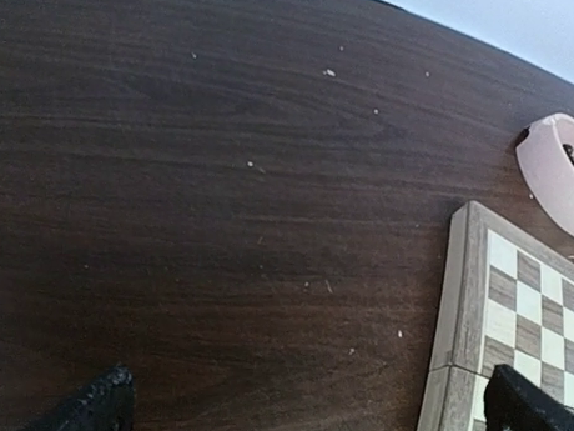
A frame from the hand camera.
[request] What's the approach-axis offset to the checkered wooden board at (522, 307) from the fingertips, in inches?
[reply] About 6.0 in.
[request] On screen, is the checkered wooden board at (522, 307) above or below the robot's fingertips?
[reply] The checkered wooden board at (522, 307) appears above the robot's fingertips in the frame.
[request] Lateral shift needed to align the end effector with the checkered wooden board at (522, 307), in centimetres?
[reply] Maybe 16.0 cm to the right.
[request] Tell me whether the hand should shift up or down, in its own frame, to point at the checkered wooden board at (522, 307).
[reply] It's down in the gripper's frame.
